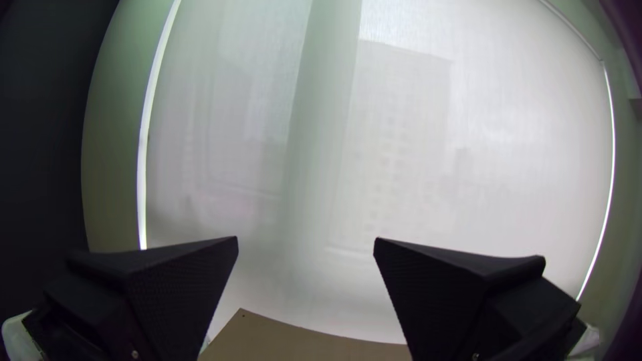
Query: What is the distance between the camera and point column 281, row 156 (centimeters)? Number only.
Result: 52.3
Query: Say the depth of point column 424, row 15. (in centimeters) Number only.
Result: 40.7
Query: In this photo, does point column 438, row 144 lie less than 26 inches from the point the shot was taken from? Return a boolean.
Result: True
